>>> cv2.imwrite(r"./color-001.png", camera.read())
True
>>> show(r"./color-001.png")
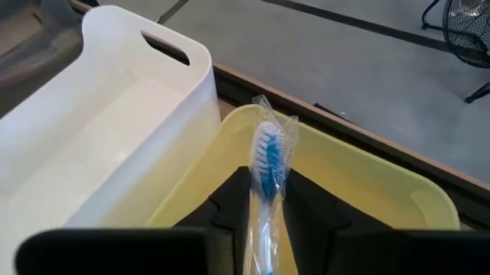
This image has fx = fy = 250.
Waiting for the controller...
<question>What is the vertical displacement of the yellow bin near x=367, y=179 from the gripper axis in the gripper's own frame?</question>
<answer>On the wrist cam picture, the yellow bin near x=367, y=179 is away from where the fingers aim, vertically, by 0.022 m down.</answer>
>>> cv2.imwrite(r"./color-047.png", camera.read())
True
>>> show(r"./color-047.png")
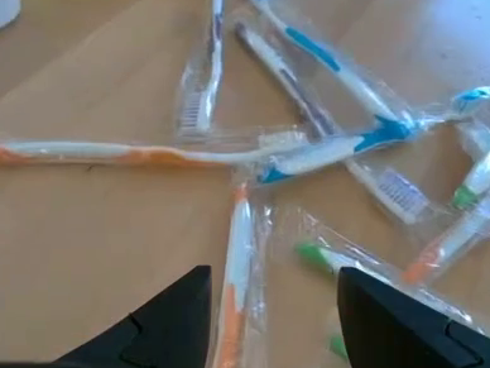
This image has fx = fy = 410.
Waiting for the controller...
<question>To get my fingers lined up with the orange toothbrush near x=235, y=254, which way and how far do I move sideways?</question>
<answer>Compared with the fingertips, the orange toothbrush near x=235, y=254 sits off to the side by 0.011 m left.</answer>
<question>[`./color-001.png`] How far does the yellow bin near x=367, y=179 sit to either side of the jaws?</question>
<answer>The sideways correction needed to align the end effector with the yellow bin near x=367, y=179 is 0.065 m right.</answer>
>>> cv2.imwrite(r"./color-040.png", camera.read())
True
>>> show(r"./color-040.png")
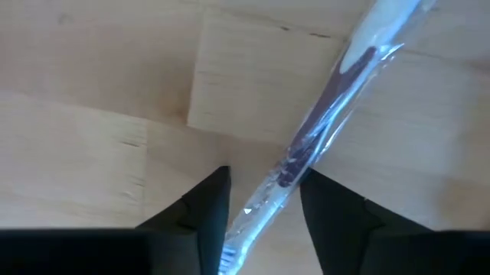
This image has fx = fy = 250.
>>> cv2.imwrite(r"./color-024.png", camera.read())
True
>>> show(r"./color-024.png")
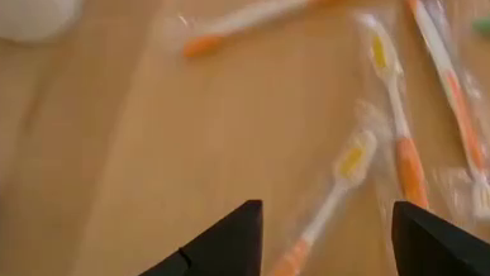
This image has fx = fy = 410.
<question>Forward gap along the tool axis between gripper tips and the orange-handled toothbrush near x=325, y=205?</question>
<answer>The approach depth from the fingertips to the orange-handled toothbrush near x=325, y=205 is about 0.096 m.</answer>
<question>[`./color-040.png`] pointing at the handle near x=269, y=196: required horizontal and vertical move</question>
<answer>To line the gripper up with the handle near x=269, y=196, it should move 0.001 m right and 0.008 m down.</answer>
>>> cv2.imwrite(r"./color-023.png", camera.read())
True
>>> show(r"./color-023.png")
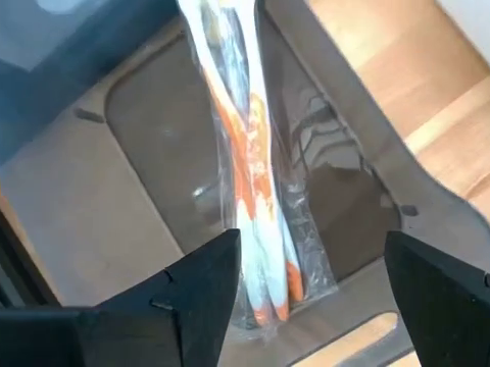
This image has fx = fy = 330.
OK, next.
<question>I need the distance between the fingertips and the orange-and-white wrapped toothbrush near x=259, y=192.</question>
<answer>Straight-line range from the fingertips to the orange-and-white wrapped toothbrush near x=259, y=192: 0.051 m.</answer>
